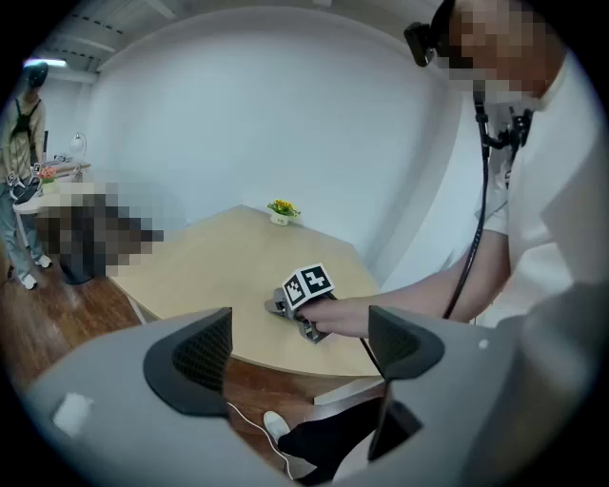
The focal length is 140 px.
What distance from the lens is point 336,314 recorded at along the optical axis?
0.248 m

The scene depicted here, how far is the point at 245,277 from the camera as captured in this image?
0.463m

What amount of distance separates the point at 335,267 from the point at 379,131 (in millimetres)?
1079

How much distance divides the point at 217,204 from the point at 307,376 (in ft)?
4.486

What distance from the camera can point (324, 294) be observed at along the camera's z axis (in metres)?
0.289

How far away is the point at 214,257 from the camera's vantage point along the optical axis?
0.483m

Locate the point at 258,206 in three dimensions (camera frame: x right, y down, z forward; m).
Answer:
(-0.398, -0.304, 1.158)

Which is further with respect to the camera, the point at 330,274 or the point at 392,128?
the point at 392,128

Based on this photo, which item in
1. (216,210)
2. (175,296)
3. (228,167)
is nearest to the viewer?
(175,296)

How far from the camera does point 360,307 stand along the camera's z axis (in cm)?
22.8

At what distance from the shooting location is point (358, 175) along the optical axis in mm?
1026

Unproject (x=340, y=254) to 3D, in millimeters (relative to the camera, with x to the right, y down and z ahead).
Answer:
(230, 78, 941)

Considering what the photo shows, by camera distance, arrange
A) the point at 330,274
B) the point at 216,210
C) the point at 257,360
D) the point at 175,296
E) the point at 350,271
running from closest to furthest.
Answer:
the point at 257,360
the point at 175,296
the point at 330,274
the point at 350,271
the point at 216,210

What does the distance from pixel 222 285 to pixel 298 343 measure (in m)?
0.276

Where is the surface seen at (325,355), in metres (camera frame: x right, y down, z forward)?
(0.052, 0.287, 0.310)

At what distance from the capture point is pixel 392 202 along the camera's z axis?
109.5 centimetres

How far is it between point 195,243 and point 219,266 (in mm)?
178

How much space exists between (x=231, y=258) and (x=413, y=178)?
1434 mm

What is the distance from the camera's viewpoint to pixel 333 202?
112.2 cm

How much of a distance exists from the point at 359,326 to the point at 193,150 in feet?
5.344

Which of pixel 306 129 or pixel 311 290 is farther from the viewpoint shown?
pixel 306 129

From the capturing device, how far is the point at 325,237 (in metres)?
1.164

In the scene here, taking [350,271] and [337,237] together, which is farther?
[337,237]
